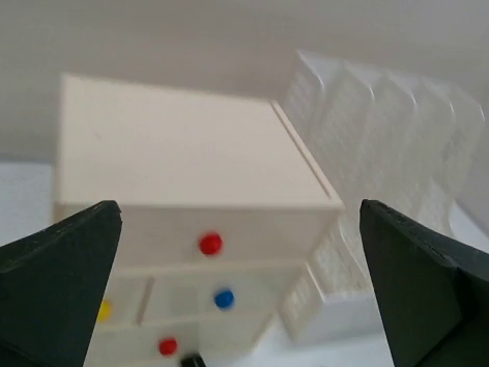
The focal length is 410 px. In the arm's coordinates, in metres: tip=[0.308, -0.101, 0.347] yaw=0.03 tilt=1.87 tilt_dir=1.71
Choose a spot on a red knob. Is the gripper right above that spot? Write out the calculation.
Red knob: pixel (211, 242)
Going straight down, the gripper lands at: (174, 358)
Offset right in the picture ≈ 0.017 m
Offset up in the picture ≈ 0.116 m
Picture right, in the arm's axes = (cos(yaw), sin(yaw)) = (cos(0.03), sin(0.03)) = (1.000, 0.030)
Picture up, in the arm's axes = (-sin(yaw), cos(yaw)) = (-0.030, 1.000)
Move = offset right × picture right + offset up × picture up = 0.017 × (1.000, 0.030) + 0.116 × (-0.030, 1.000) = (0.014, 0.117) m
Goal = tip + move = (0.308, -0.101) + (0.014, 0.117) = (0.322, 0.016) m
Length of the move = √(0.014² + 0.117²) = 0.118 m
Lined up (within 0.02 m)? 0.118 ≥ 0.02, so no
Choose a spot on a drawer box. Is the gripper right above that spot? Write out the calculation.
Drawer box: pixel (248, 290)
Going straight down, the gripper lands at: (174, 358)
Offset right in the picture ≈ 0.073 m
Offset up in the picture ≈ 0.145 m
Picture right, in the arm's axes = (cos(yaw), sin(yaw)) = (cos(0.03), sin(0.03)) = (1.000, 0.030)
Picture up, in the arm's axes = (-sin(yaw), cos(yaw)) = (-0.030, 1.000)
Move = offset right × picture right + offset up × picture up = 0.073 × (1.000, 0.030) + 0.145 × (-0.030, 1.000) = (0.069, 0.147) m
Goal = tip + move = (0.308, -0.101) + (0.069, 0.147) = (0.377, 0.046) m
Length of the move = √(0.069² + 0.147²) = 0.162 m
Lined up (within 0.02 m)? 0.162 ≥ 0.02, so no
